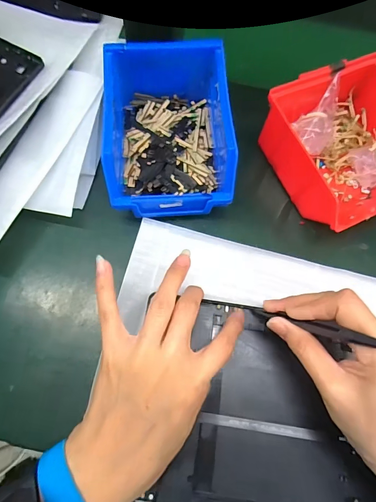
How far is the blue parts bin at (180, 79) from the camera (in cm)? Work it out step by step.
Edge pixels: (169, 42), (169, 216)
Physical size ≈ 16.0 cm
Size in the image = 216 − 42 = 174 px
Focal length ≈ 330 px
Depth = focal length × physical size ÷ size in the image = 330 × 16.0 ÷ 174 = 30.3 cm
